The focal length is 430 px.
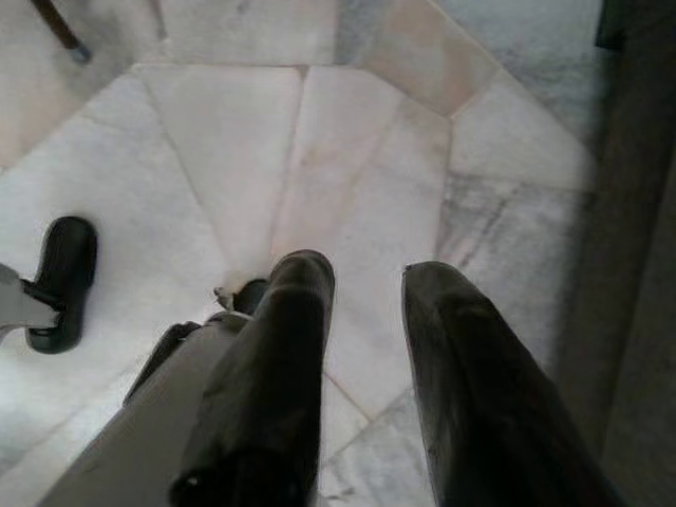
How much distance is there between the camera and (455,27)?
0.639 m

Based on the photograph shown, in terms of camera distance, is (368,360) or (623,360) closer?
(623,360)

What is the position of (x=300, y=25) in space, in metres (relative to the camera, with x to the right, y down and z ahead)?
(-0.050, -0.318, 0.614)

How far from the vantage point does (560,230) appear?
0.672 m

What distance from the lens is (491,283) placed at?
66.4 cm

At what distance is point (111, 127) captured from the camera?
23.56 inches

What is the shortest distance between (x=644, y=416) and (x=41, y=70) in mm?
840

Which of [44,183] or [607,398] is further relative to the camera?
[44,183]

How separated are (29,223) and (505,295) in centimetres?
71.0

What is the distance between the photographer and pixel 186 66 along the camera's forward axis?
602 millimetres

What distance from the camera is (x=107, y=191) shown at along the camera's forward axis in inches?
23.79

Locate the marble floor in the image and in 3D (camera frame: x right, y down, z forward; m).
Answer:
(316, 136), at (-0.028, -0.161, 0.627)

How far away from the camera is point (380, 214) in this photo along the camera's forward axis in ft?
2.110

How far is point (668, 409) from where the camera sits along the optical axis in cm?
40.1

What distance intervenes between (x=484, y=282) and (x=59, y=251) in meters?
0.615

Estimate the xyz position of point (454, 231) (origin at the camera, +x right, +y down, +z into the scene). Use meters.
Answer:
(0.184, -0.022, 0.655)

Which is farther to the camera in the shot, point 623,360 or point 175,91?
point 175,91

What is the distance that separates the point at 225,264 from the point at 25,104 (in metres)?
0.346
